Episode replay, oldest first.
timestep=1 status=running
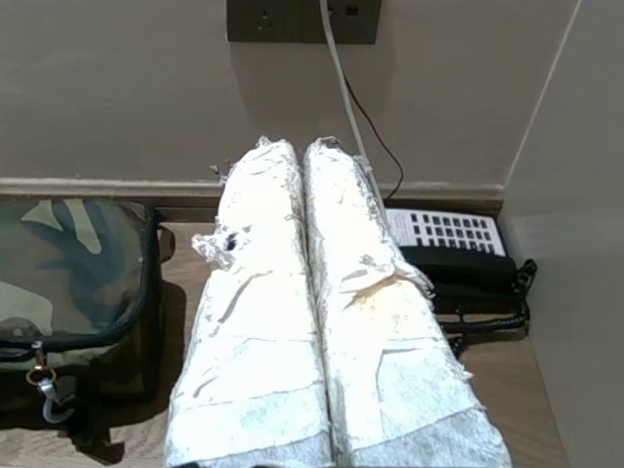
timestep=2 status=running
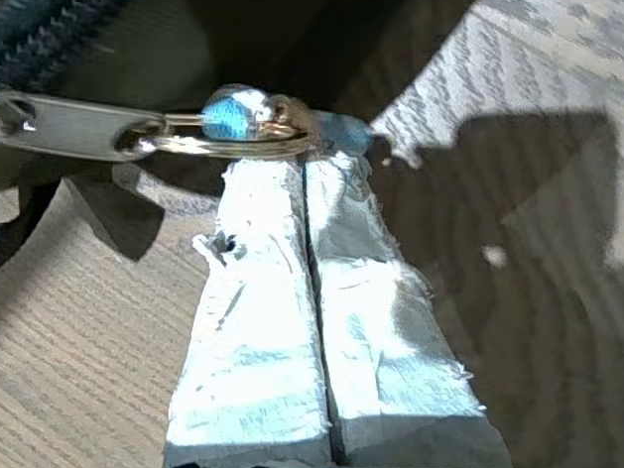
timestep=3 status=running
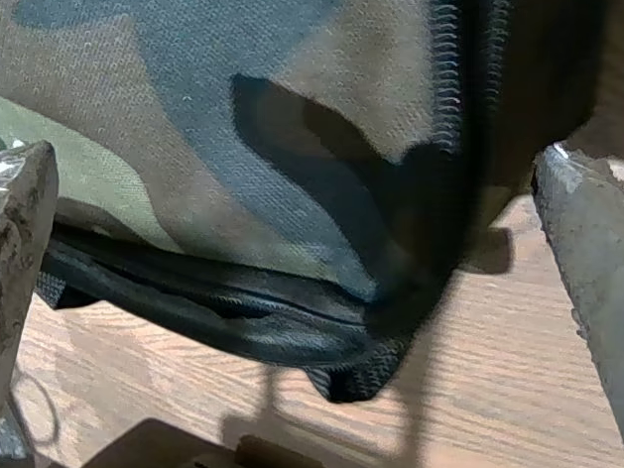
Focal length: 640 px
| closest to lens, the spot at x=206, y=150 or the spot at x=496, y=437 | the spot at x=206, y=150 |
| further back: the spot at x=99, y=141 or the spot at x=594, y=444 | the spot at x=594, y=444 |
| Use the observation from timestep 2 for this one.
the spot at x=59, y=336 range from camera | 0.29 m |
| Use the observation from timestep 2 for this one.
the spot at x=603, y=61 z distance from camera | 0.24 m |
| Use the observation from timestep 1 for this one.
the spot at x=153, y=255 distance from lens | 0.74 m |
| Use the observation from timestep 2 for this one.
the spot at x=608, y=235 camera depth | 0.25 m |
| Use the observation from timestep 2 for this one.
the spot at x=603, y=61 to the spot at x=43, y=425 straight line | 0.28 m |
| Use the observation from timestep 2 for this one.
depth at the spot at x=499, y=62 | 0.24 m |
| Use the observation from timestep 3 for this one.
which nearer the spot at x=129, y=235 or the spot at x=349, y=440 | the spot at x=129, y=235 |
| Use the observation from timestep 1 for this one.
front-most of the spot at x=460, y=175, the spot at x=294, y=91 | the spot at x=294, y=91 |
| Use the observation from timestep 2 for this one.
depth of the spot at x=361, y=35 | 0.24 m |
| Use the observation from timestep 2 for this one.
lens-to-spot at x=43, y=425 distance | 0.29 m |
